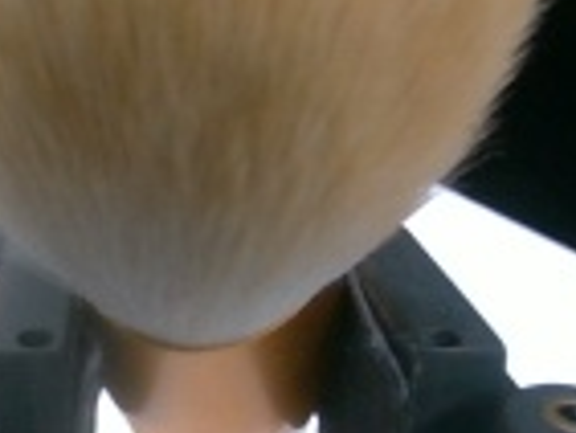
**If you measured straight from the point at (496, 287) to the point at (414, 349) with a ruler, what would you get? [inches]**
18.5 in.

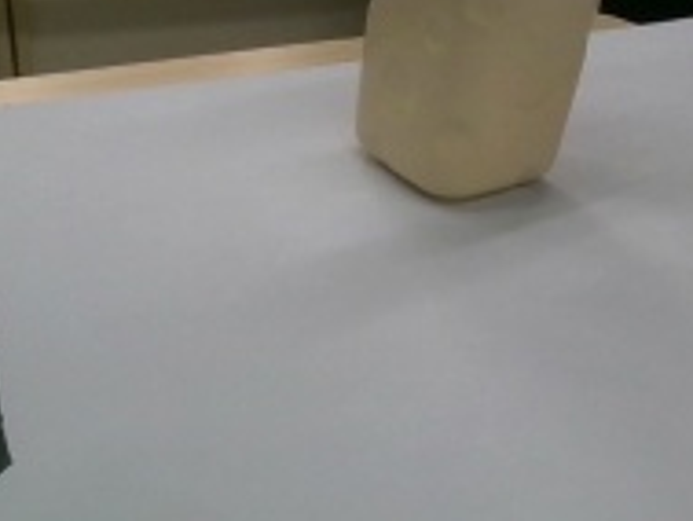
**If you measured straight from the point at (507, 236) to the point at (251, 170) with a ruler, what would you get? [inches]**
4.8 in.

